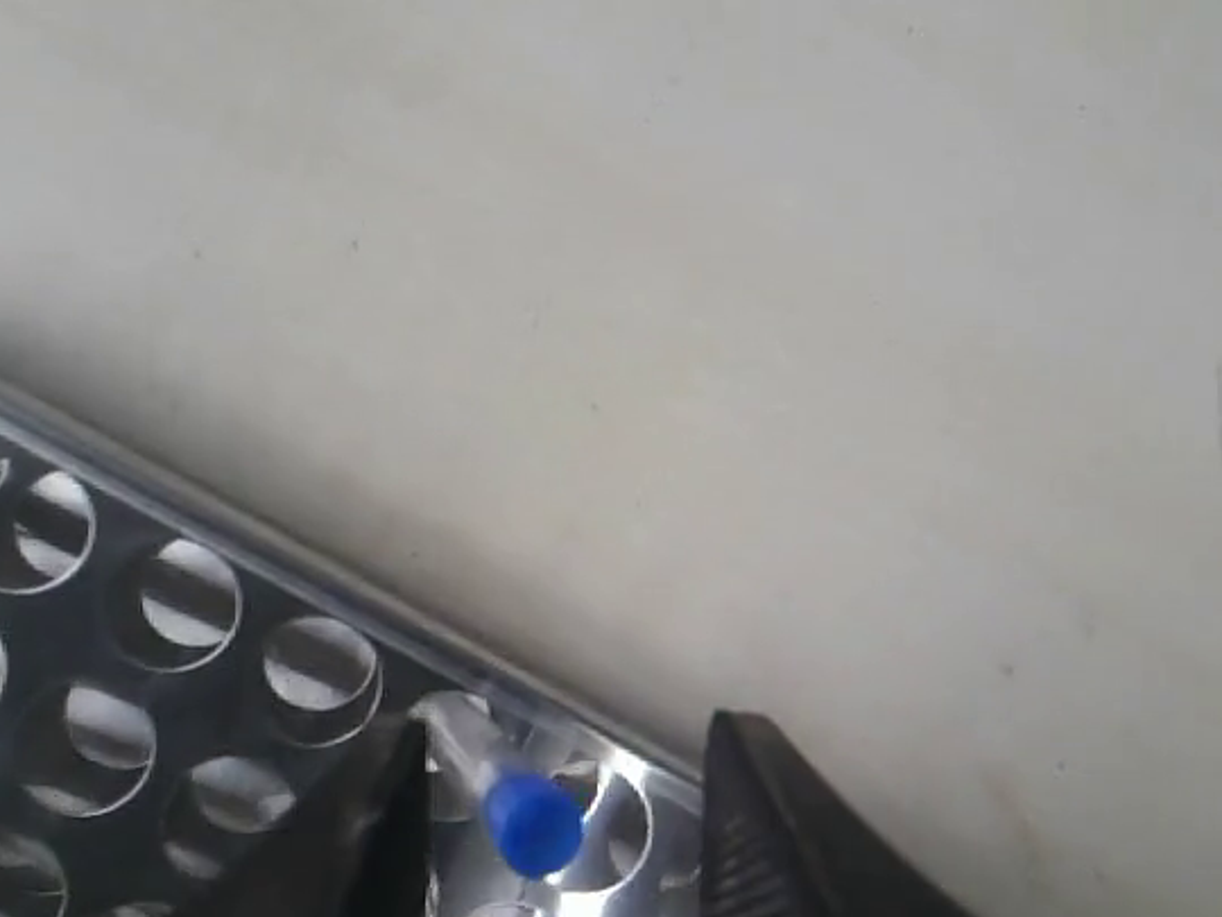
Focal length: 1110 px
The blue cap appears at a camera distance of 15 centimeters.
